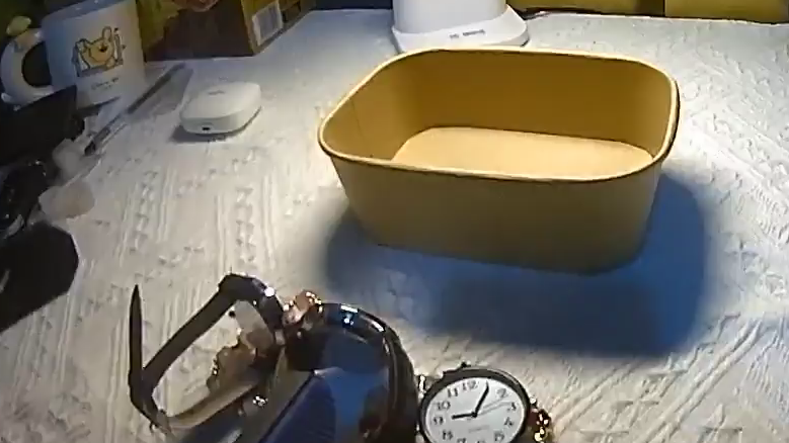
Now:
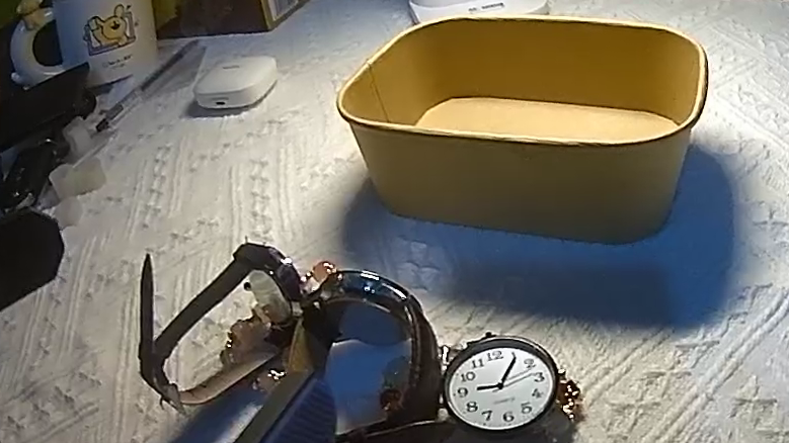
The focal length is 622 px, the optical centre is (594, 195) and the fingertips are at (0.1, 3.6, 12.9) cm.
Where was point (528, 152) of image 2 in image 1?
[502, 187]
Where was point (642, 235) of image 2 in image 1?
[614, 265]
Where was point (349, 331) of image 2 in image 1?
[330, 359]
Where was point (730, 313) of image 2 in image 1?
[699, 342]
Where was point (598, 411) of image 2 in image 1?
[568, 438]
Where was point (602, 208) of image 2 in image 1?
[574, 240]
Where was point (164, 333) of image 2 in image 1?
[153, 360]
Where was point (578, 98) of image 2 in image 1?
[555, 128]
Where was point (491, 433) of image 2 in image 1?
out of view
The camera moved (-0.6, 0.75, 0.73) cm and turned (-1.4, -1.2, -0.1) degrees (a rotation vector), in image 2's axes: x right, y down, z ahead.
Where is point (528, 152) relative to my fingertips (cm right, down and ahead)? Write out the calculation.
In image 1: (502, 187)
Lens distortion: small
Corrected for the turn = (502, 187) rotated by (1.4, 1.2, 0.1) degrees = (515, 172)
Shift in y = 172 − 152 = 20 px
Pixels from centre = 172 − 195 = -23 px
Depth = (focal length × move down − pixels from centre × move ahead) ÷ shift = (622 × 0.75 − (-23) × 0.73) ÷ 20 = (466.5 − (-16.79)) ÷ 20 = 483.29 ÷ 20 = 24.2 cm
Right of the camera = (x − centre x) × depth ÷ focal length = (528 − 594) × 24.2 ÷ 622 = -2.6 cm
Down from the camera = (y − centre y) × depth ÷ focal length = (152 − 195) × 24.2 ÷ 622 = -1.7 cm
Offset = (right, down, depth) − fingertips = (-2.6, -1.7, 24.2) − (0.1, 3.6, 12.9) = (-2.7, -5.3, 11.3) cm
Would closing now pinch that exact spot? no
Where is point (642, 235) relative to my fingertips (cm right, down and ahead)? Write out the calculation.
In image 1: (614, 265)
Lens distortion: small
Corrected for the turn = (614, 265) rotated by (1.4, 1.2, 0.1) degrees = (627, 250)
Shift in x = 627 − 642 = -15 px
Pixels from centre = 627 − 594 = 33 px
Depth = (focal length × move right − pixels from centre × move ahead) ÷ shift = (622 × (-0.6) − 33 × 0.73) ÷ (-15) = (-373.2 − 24.09) ÷ (-15) = -397.29 ÷ (-15) = 26.5 cm
Right of the camera = (x − centre x) × depth ÷ focal length = (642 − 594) × 26.5 ÷ 622 = 2.0 cm
Down from the camera = (y − centre y) × depth ÷ focal length = (235 − 195) × 26.5 ÷ 622 = 1.7 cm
Offset = (right, down, depth) − fingertips = (2.0, 1.7, 26.5) − (0.1, 3.6, 12.9) = (1.9, -1.9, 13.6) cm
Would closing now pinch that exact spot? no
